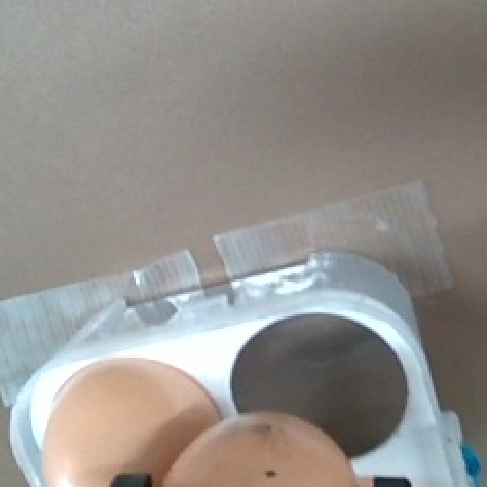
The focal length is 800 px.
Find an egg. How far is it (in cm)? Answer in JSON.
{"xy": [128, 414], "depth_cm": 18.2}
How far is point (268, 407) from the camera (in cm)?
20.4
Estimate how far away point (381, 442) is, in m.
0.20
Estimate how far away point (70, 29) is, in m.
0.20
